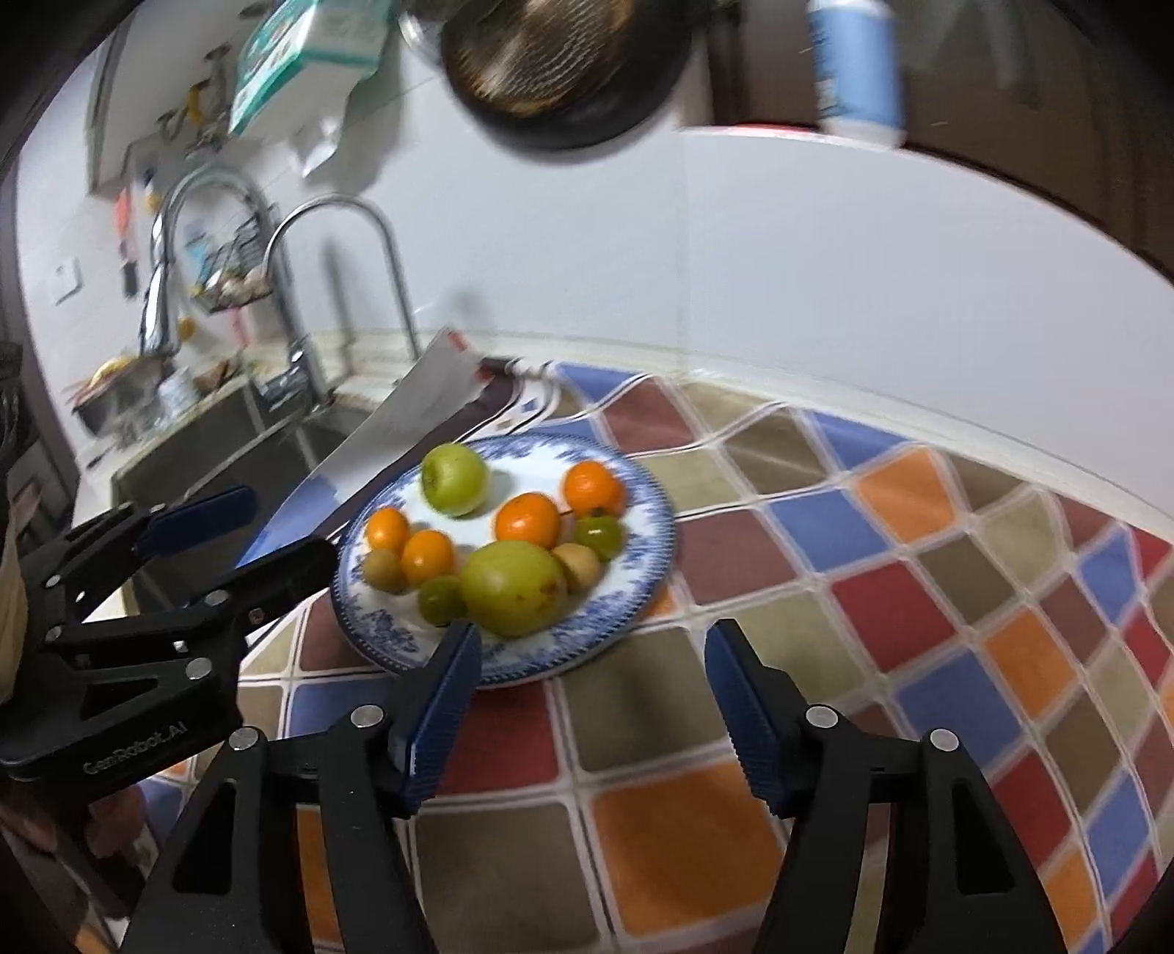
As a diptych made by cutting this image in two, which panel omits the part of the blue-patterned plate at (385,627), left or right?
right
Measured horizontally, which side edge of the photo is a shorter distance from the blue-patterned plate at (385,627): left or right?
left
